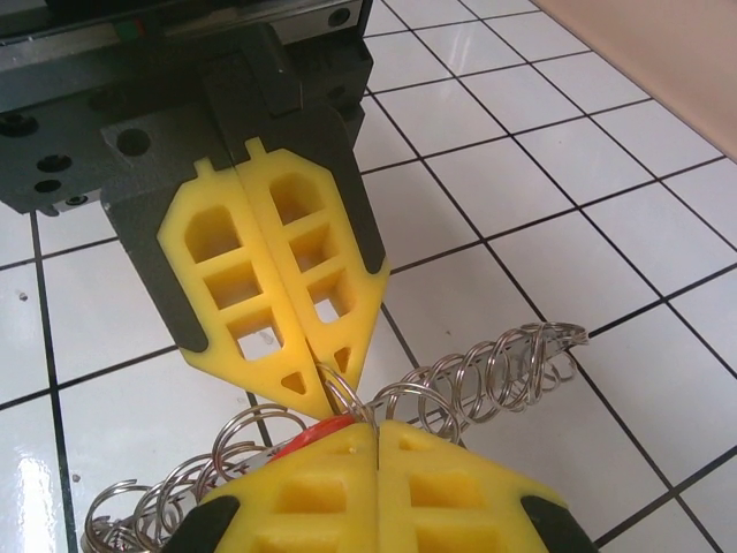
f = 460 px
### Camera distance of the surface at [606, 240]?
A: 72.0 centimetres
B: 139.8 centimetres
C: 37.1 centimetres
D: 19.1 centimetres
C

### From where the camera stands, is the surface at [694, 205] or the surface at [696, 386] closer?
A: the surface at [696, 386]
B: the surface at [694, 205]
A

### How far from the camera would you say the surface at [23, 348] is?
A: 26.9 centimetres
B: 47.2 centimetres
A

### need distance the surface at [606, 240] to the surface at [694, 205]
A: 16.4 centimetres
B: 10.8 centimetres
B

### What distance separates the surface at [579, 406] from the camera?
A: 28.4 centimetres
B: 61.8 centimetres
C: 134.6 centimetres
A

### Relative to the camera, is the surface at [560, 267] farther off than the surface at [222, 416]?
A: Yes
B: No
A

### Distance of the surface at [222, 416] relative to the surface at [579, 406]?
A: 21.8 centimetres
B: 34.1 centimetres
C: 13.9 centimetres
A

